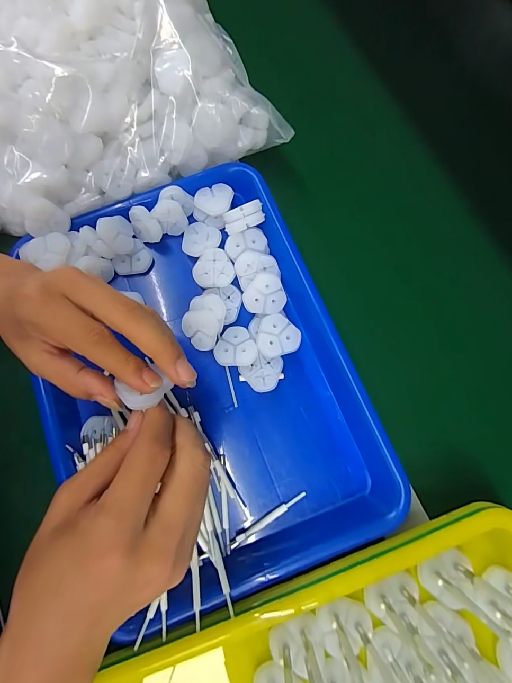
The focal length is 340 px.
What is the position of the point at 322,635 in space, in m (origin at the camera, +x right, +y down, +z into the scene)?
(0.042, 0.199, 0.268)

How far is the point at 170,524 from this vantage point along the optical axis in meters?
0.167

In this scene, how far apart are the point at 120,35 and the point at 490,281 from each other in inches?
27.98

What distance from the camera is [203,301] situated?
286 mm

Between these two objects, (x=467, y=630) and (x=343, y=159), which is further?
(x=343, y=159)

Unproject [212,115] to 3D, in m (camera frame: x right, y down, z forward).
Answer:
(-0.039, -0.198, 0.268)

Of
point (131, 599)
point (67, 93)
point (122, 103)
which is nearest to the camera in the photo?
point (131, 599)

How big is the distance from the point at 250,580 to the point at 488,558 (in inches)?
6.85

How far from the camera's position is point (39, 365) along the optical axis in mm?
198

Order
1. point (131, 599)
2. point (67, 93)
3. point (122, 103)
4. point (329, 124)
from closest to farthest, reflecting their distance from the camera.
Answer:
point (131, 599)
point (67, 93)
point (122, 103)
point (329, 124)

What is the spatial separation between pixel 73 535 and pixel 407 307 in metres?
0.712

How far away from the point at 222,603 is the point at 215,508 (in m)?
0.057

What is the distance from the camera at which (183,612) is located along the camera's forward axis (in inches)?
10.20

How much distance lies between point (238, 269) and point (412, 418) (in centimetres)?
59.1

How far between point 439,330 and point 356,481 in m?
0.531

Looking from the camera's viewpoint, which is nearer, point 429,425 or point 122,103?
point 122,103

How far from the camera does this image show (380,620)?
0.917ft

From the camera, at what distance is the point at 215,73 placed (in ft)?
0.937

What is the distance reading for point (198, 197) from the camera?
0.991 ft

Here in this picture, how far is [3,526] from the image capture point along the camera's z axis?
0.906ft

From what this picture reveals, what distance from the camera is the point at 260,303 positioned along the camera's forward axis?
0.293 meters

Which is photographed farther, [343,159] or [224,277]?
[343,159]

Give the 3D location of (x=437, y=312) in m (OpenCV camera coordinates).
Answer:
(0.356, -0.069, 0.721)
